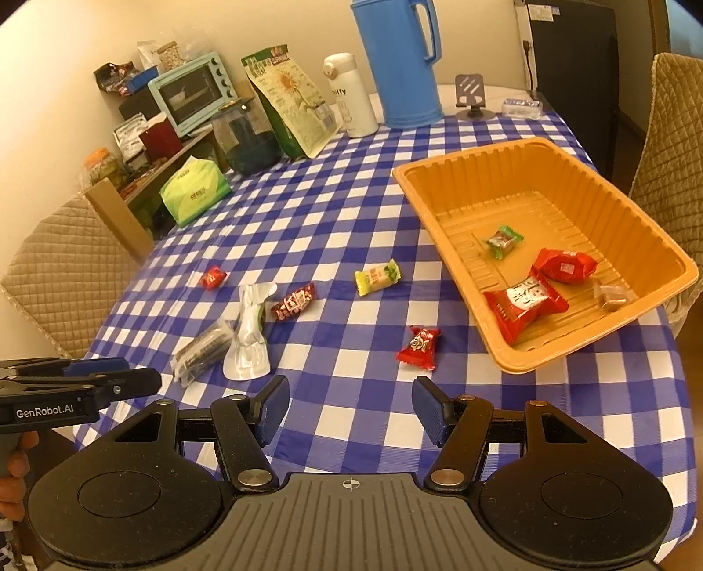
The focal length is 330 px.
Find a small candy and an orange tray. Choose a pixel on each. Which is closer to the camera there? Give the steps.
Small candy: at (418, 353), depth ≈ 25.8 cm
Orange tray: at (526, 185), depth ≈ 36.3 cm
Depths: 25.8 < 36.3
Closer: small candy
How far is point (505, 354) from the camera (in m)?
0.179
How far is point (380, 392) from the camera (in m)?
0.260
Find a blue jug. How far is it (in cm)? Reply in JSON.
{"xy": [401, 62], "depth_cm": 50.2}
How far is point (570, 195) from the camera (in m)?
0.303
